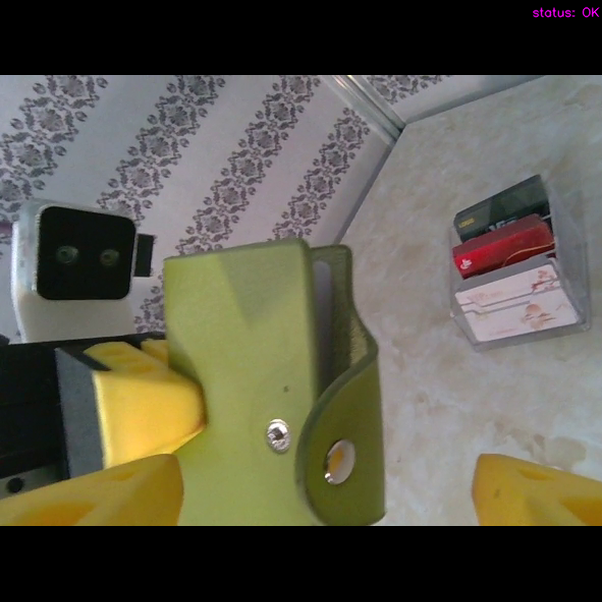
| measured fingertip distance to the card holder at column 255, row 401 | 1.3 inches |
